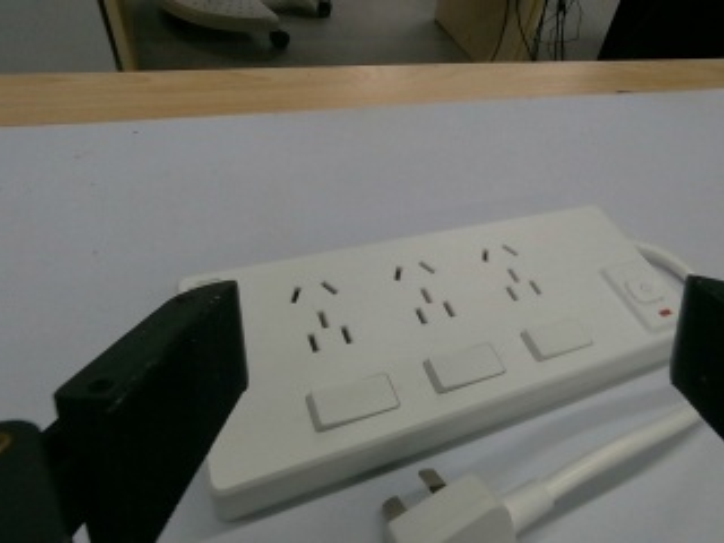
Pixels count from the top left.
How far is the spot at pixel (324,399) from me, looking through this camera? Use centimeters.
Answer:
approximately 16.5 cm
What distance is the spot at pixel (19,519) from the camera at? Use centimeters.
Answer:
approximately 5.0 cm
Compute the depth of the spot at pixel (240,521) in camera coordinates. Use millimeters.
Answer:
approximately 164 mm
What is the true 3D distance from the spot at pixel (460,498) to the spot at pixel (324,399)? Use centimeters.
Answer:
approximately 5.3 cm
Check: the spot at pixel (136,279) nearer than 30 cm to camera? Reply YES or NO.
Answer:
YES
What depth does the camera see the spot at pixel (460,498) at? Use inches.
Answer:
approximately 5.5 in
